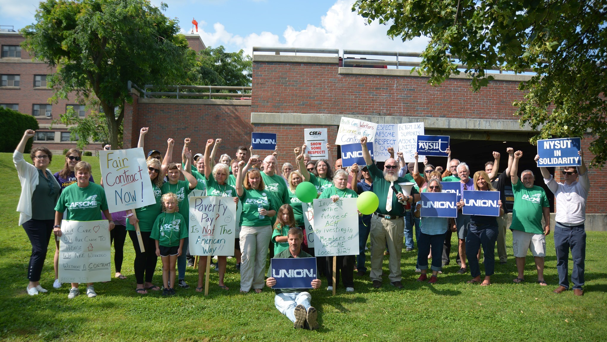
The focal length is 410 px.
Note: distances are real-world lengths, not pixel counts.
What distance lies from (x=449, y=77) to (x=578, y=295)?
10.4 meters

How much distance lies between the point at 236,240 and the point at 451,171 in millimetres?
4599

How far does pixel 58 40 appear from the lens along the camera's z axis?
18391 millimetres

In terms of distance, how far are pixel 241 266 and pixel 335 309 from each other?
166 centimetres

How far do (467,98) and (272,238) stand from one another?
452 inches

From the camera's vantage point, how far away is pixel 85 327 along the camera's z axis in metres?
4.97

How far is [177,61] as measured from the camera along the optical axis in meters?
19.7

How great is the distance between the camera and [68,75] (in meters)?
18.7

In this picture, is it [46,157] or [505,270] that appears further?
[505,270]

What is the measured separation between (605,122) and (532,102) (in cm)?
180

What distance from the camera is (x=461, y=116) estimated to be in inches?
597

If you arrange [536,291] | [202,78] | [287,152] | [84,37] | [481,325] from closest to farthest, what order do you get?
1. [481,325]
2. [536,291]
3. [287,152]
4. [84,37]
5. [202,78]

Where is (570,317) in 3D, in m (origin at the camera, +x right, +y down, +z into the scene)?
(3.68, 2.01, 5.63)

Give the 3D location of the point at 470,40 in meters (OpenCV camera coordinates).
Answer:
(2.29, -1.79, 5.61)

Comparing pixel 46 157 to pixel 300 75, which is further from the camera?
pixel 300 75

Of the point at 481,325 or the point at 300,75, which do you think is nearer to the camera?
the point at 481,325

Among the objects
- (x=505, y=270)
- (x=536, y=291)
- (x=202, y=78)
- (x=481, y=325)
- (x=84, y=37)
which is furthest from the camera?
(x=202, y=78)

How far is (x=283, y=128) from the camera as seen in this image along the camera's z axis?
49.2 ft

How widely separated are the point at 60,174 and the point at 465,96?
13465 mm

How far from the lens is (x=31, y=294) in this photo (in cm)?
590

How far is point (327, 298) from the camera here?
20.1 ft

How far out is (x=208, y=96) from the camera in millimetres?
23375

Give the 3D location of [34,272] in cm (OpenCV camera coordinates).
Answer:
(-393, 148, 598)
